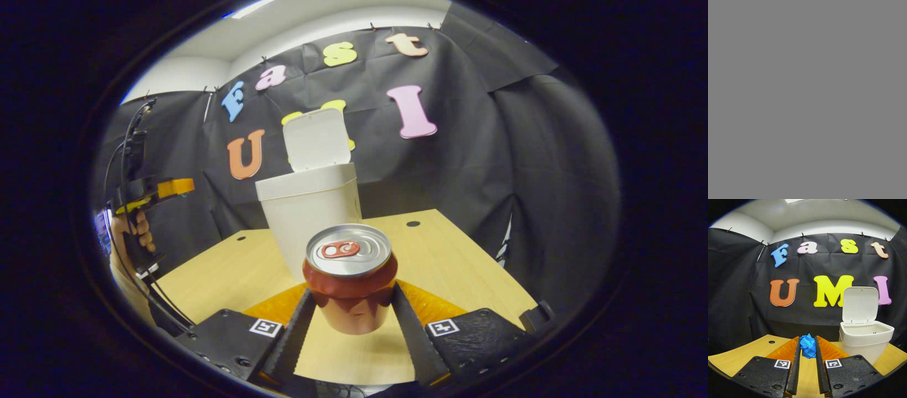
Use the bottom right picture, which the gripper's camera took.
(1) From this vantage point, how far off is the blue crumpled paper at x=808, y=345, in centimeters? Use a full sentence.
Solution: In camera coordinates, the blue crumpled paper at x=808, y=345 has a depth of 11.3 cm.
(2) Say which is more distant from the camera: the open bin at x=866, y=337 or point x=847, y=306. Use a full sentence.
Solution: In this photo, of the open bin at x=866, y=337 and point x=847, y=306, the more distant one is point x=847, y=306.
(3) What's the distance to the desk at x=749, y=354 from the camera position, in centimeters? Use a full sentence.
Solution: The depth at the desk at x=749, y=354 is 33.2 cm.
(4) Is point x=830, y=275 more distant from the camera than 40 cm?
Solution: yes
